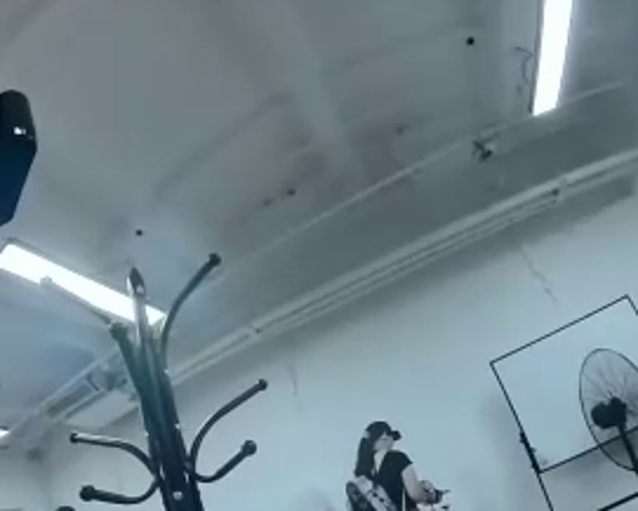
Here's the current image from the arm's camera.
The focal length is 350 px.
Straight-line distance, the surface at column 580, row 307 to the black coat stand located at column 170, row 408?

3.22 m.

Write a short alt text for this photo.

A tilted view up at a room's ceiling and wall, with a coat stand, a fan and a person in a cap.

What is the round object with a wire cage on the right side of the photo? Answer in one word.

Fan

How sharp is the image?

Somewhat soft and grainy

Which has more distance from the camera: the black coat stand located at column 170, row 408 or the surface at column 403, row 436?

The surface at column 403, row 436.

